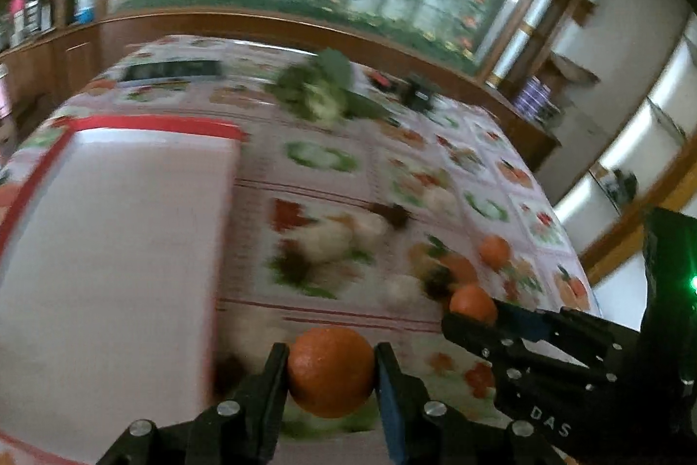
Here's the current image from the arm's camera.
Query: To pick up the orange @ (330, 361), how wide is it across? Report lengths in mm.
Result: A gripper closing on the orange @ (330, 361) needs an opening of about 31 mm.
Query: Can you measure the orange @ (330, 361) to the red-rimmed white tray @ (90, 319)? Report lengths in mm.
Result: Between the orange @ (330, 361) and the red-rimmed white tray @ (90, 319), the distance is 163 mm.
